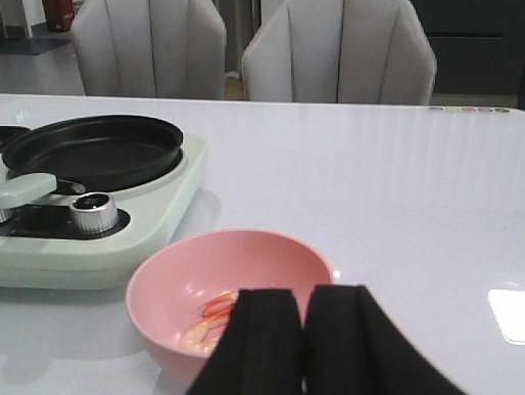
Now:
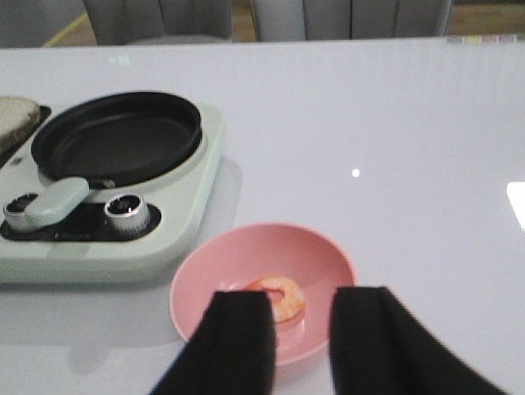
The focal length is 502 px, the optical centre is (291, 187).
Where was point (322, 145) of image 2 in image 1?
[305, 184]
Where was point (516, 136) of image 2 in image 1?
[500, 186]
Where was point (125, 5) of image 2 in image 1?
[120, 78]
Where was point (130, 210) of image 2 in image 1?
[97, 207]
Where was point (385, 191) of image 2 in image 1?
[369, 225]
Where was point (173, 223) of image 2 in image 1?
[142, 226]
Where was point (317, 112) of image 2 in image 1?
[301, 156]
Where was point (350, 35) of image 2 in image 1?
hidden
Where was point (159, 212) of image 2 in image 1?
[129, 216]
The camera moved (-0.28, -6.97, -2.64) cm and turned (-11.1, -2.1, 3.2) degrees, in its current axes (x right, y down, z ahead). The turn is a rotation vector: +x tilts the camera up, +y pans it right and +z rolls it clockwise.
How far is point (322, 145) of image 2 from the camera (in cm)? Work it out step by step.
In image 1: (305, 184)
Lens distortion: small
With the camera's turn undone = (305, 184) rotated by (11.1, 2.1, -3.2) degrees = (321, 84)
Disparity in y = 84 - 145 = -61 px
Pixels from centre = 84 - 187 = -103 px
Depth = (focal length * move down - pixels from centre * move ahead) / disparity = (502 * (-6.97) - (-103) * (-2.64)) / (-61) = (-3498.94 - 271.92) / (-61) = -3770.86 / (-61) = 61.8 cm
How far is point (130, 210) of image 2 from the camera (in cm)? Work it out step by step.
In image 1: (97, 207)
Lens distortion: small
With the camera's turn undone = (97, 207) rotated by (11.1, 2.1, -3.2) degrees = (115, 120)
Disparity in y = 120 - 210 = -90 px
Pixels from centre = 120 - 187 = -67 px
Depth = (focal length * move down - pixels from centre * move ahead) / disparity = (502 * (-6.97) - (-67) * (-2.64)) / (-90) = (-3498.94 - 176.88) / (-90) = -3675.82 / (-90) = 40.8 cm
